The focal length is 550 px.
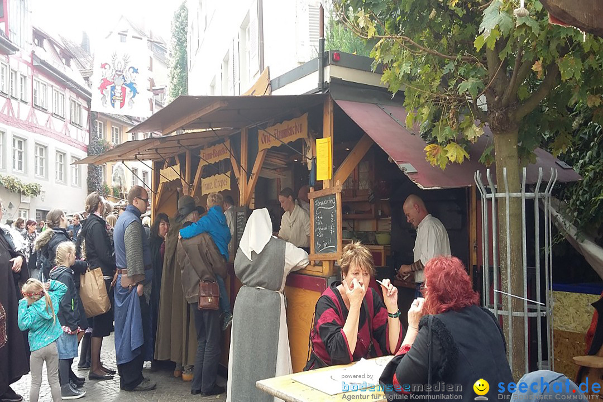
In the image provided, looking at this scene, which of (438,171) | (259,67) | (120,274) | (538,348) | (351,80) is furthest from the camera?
(259,67)

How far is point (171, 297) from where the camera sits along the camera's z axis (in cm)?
720

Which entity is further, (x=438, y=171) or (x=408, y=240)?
(x=408, y=240)

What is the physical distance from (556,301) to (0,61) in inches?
832

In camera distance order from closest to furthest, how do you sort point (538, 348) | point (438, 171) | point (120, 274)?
point (538, 348)
point (438, 171)
point (120, 274)

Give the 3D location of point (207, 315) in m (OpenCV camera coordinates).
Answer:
(-1.06, 1.29, 6.18)

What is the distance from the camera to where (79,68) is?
3366 centimetres

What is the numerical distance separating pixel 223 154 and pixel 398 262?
8.93ft

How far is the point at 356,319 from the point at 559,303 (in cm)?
241

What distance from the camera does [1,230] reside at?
5938 millimetres

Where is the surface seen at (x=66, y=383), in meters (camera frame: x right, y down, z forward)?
(-2.57, 1.99, 5.98)

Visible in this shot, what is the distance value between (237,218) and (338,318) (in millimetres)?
3337

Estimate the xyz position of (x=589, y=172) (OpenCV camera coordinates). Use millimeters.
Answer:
(2826, -282, 5363)

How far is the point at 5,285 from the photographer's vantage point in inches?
222

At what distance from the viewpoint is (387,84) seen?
563cm

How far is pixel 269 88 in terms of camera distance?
22.3ft

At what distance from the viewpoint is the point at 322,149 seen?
504 cm

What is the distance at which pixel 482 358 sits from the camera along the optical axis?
2562mm

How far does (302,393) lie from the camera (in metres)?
2.91

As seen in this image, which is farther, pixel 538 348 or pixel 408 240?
pixel 408 240

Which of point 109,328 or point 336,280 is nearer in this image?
point 336,280

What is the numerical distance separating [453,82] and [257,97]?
188 centimetres

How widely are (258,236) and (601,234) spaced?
11.1 feet
